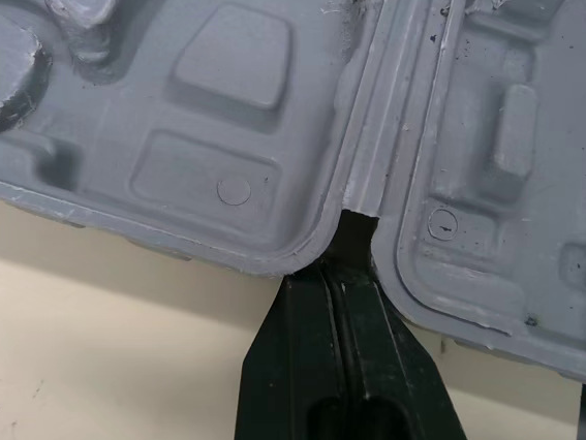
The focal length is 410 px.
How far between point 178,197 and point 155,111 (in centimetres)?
2.3

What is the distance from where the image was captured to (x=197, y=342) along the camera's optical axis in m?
0.095

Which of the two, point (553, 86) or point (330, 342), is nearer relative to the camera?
point (330, 342)

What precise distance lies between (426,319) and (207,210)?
0.170ft

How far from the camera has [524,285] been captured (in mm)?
95

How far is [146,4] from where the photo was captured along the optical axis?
101 millimetres

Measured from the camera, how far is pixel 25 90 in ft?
0.296

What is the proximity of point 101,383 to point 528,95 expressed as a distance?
12.7cm

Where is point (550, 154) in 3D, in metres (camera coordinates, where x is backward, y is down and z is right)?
(-0.105, -0.017, 0.066)

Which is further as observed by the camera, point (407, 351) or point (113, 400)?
point (113, 400)

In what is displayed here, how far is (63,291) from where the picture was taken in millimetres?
96

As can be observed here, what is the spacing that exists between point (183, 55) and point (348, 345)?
8.0cm

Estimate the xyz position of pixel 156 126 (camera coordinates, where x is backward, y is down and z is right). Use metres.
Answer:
(-0.096, -0.022, -0.032)

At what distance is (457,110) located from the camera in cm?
10.3

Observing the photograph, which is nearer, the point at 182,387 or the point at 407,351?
the point at 407,351

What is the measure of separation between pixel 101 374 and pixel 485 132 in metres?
0.110

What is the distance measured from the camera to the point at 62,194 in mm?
81

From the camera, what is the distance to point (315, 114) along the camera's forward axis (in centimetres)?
10.0

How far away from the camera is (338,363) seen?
61 millimetres

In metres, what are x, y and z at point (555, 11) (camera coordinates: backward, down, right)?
(-0.113, -0.057, 0.072)

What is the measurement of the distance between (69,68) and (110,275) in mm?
51
